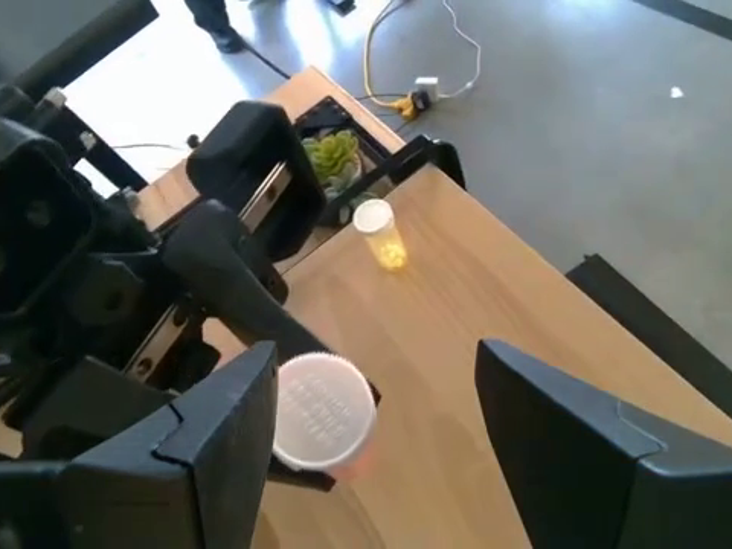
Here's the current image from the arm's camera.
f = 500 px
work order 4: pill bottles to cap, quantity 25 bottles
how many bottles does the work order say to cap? it says to cap 25 bottles.
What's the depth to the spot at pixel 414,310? The camera is separated from the spot at pixel 414,310 by 1.2 ft.
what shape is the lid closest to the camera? it's round.
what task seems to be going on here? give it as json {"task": "handling a white-capped container with a robot gripper"}
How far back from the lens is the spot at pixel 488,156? The spot at pixel 488,156 has a depth from the camera of 5.3 ft.
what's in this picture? a robot's wrist view of a wooden table with black gripper parts, a white-capped container held up close, a small yellowish bottle with a white cap, and a green succulent near the far end.
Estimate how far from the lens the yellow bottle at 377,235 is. The camera's distance to the yellow bottle at 377,235 comes out to 1.1 ft.
